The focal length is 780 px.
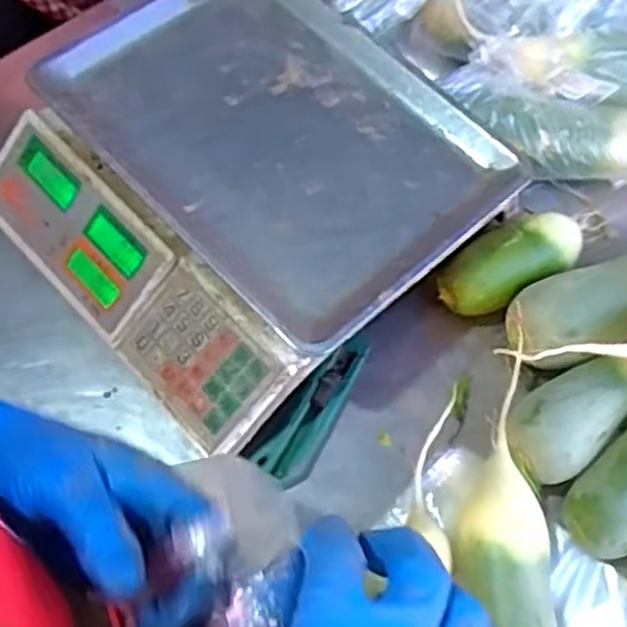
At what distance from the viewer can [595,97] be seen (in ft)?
2.248

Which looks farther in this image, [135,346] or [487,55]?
[487,55]

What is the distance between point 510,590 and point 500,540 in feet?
0.106

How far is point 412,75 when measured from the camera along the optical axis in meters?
0.653

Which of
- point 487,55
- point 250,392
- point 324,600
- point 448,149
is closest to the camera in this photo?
point 324,600

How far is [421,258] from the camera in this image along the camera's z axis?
55.7 centimetres

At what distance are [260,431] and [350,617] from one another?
0.320m

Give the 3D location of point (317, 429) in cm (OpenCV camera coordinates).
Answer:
(0.4, 9.1, 60.8)

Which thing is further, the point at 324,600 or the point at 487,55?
the point at 487,55

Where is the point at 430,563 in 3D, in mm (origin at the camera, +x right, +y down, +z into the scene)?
(41, 87, 268)

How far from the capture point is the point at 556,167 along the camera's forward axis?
0.693 m

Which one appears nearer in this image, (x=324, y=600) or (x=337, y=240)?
(x=324, y=600)

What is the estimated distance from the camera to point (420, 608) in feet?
0.845

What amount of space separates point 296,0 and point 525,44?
0.199 metres

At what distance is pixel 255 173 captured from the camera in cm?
60.6

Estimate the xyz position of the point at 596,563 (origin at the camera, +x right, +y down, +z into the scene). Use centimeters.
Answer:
(20.8, 18.3, 55.6)

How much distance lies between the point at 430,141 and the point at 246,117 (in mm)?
150

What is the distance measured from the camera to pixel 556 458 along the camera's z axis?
1.792 ft

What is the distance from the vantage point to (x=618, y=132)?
27.01 inches

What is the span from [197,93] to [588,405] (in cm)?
39.2

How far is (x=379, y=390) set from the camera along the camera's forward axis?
0.629m

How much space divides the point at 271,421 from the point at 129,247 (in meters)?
0.171

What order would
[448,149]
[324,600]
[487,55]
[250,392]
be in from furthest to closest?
[487,55], [448,149], [250,392], [324,600]
